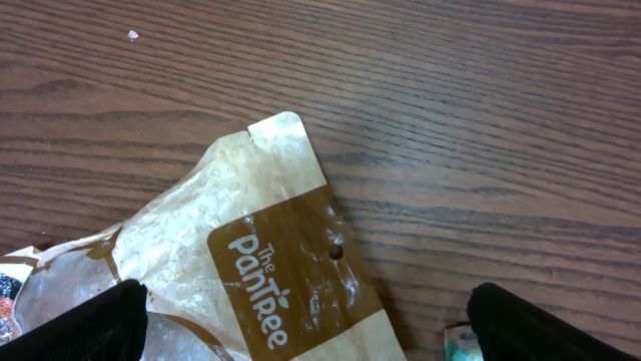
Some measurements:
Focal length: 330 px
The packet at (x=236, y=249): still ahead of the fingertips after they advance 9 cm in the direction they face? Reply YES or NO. NO
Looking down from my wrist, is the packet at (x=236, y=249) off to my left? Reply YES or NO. YES
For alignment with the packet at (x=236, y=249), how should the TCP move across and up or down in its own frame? left: 3.8 cm; down: 2.2 cm
